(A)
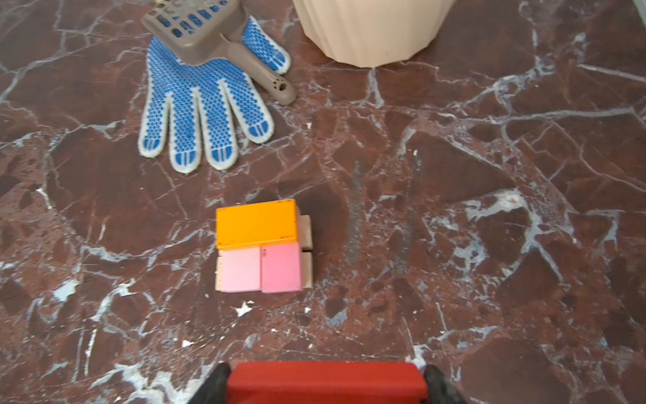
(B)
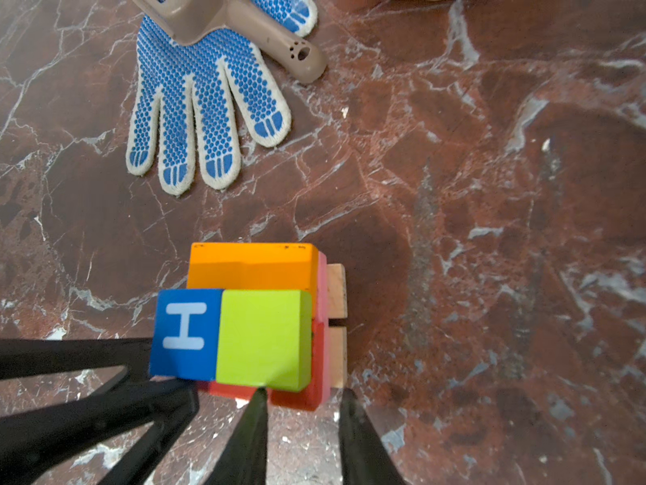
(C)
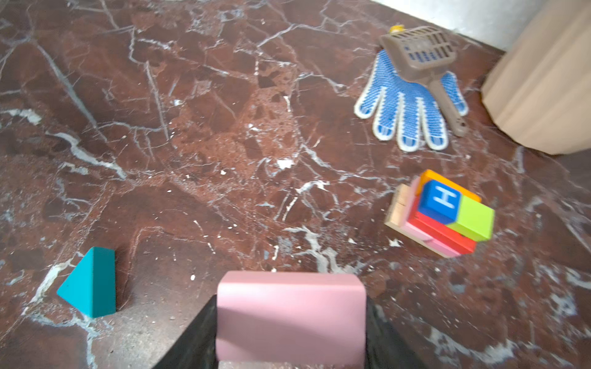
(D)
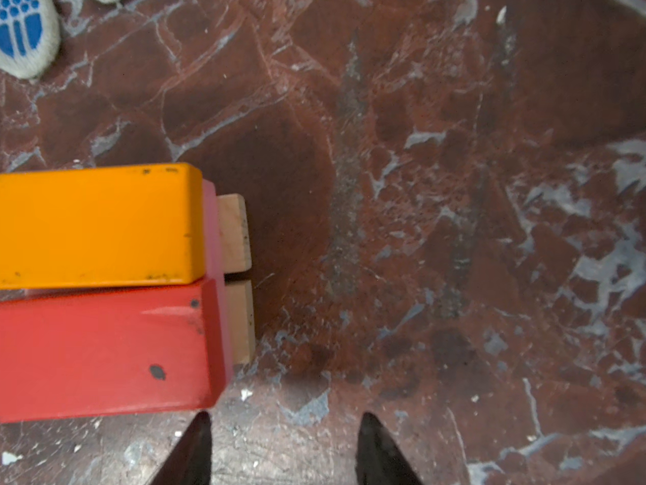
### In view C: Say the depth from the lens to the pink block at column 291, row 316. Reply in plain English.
The distance between the camera and the pink block at column 291, row 316 comes out to 84mm.

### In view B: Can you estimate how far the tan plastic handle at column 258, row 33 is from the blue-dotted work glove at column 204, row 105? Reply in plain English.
The actual distance between the blue-dotted work glove at column 204, row 105 and the tan plastic handle at column 258, row 33 is close to 58mm.

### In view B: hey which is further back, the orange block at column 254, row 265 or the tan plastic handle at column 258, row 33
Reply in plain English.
Between the tan plastic handle at column 258, row 33 and the orange block at column 254, row 265, the one that lies farther from the camera is the tan plastic handle.

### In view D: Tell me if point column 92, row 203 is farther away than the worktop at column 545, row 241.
no

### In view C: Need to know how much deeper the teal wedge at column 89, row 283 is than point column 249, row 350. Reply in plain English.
The depth of the teal wedge at column 89, row 283 minus the depth of point column 249, row 350 comes out to 101mm.

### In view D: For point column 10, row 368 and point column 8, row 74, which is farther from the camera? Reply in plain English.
Of point column 10, row 368 and point column 8, row 74, the camera is farther from point column 8, row 74.

